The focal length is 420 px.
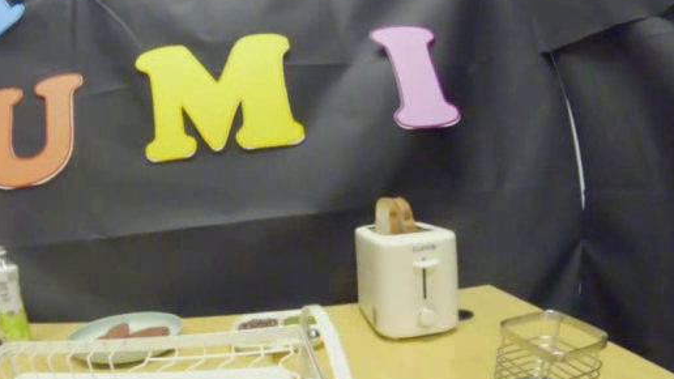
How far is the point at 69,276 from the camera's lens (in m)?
0.748

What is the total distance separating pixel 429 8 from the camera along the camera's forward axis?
962 millimetres

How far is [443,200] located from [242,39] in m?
0.596

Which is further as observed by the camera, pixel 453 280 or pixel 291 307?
pixel 291 307

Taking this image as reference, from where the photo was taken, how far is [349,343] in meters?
0.574

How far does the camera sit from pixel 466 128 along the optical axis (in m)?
0.951

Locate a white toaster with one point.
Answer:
(408, 277)

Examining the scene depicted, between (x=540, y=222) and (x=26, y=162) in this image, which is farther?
(x=540, y=222)

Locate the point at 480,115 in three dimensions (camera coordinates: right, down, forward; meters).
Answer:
(0.350, -0.210, 0.962)

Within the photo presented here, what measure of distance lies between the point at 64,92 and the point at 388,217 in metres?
0.752

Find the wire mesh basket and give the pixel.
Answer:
(546,373)

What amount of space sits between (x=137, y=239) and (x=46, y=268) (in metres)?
0.232

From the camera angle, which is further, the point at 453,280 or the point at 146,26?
the point at 146,26

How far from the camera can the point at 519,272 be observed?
94.4 centimetres

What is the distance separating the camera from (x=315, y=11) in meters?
0.910

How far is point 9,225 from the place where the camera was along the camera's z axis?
2.376 feet

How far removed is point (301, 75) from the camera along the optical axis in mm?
887

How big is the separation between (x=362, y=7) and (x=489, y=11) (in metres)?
0.370

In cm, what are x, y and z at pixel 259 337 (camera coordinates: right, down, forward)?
(-8.5, 19.4, 44.8)

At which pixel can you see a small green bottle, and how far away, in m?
[5,294], 0.491 m
